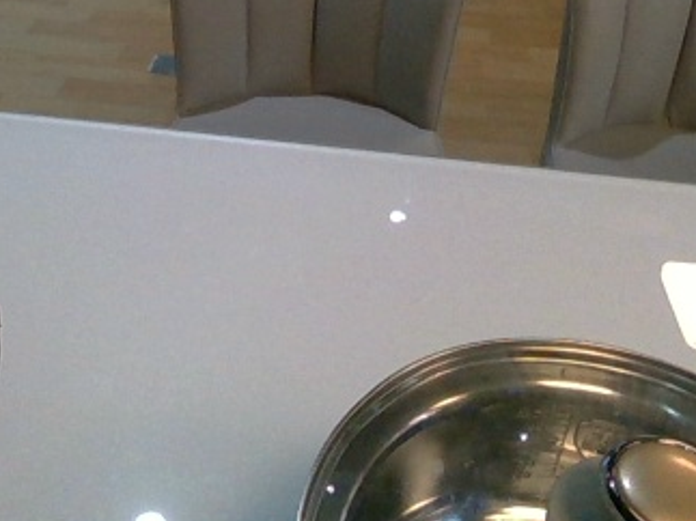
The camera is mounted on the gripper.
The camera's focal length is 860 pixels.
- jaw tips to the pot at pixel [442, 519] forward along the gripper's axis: 17 centimeters
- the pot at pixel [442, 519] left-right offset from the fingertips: 7 centimeters to the right
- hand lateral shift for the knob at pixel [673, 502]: 12 centimeters to the right
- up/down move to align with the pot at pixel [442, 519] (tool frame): 27 centimeters down
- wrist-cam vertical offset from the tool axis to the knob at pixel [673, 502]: 16 centimeters down
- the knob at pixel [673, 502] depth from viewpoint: 26 centimeters
